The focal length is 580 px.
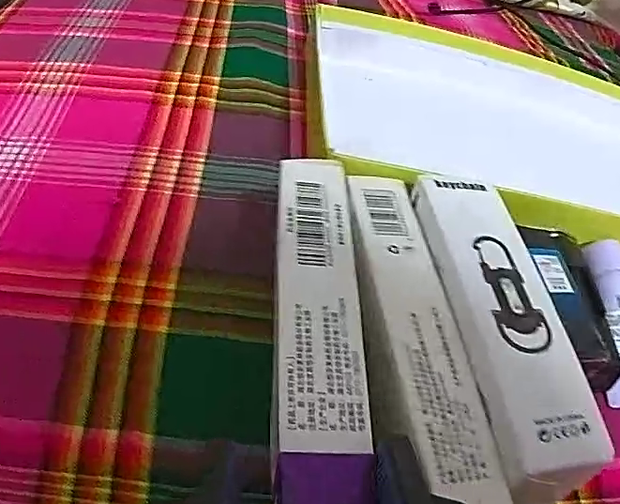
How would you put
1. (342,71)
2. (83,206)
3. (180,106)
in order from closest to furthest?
(83,206), (180,106), (342,71)

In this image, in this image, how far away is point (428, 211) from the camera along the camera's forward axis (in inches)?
7.12

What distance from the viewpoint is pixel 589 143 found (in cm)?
32.6

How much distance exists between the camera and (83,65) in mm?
279

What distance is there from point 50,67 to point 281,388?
0.768ft

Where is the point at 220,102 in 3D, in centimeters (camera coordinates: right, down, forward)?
(-4.3, -7.3, 27.4)

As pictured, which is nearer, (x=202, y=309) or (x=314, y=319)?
(x=314, y=319)

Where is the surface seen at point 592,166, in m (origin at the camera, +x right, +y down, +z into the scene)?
(0.165, -0.053, 0.306)

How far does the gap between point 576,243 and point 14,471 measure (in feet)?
0.716

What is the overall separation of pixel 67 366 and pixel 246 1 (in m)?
0.307

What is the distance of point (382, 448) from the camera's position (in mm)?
112

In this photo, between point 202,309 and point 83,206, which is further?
point 83,206

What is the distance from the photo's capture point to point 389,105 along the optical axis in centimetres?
29.7

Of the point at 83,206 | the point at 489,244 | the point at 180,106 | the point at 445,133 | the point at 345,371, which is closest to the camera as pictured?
the point at 345,371

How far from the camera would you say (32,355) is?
0.159 meters

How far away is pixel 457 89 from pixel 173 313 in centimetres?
23.1

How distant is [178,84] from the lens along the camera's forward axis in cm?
27.9

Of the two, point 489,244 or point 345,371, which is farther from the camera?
point 489,244

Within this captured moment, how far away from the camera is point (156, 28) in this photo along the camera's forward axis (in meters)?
0.325

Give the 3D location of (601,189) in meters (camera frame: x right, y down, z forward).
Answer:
(0.161, -0.038, 0.290)

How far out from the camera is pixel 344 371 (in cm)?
13.5

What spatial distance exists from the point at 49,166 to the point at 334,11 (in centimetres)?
17.8
